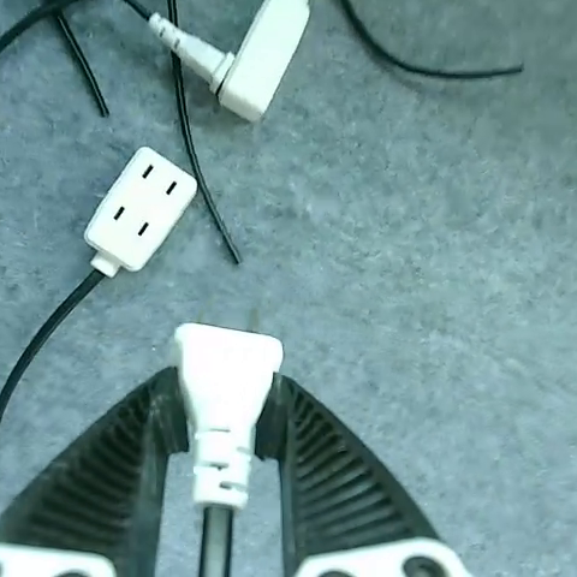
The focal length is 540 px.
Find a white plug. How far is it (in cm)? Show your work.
Location: (226, 366)
Endpoints: (201, 504), (231, 330)
Size in the image = sqrt((231 - 201)**2 + (504 - 330)**2) = 177 px
Physical size ~ 4.0 cm
Distance from the camera = focal length * physical size / size in the image = 540 * 4.0 / 177 = 12.2 cm
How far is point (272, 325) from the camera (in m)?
0.261
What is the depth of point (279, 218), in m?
0.258
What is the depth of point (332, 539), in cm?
8.2
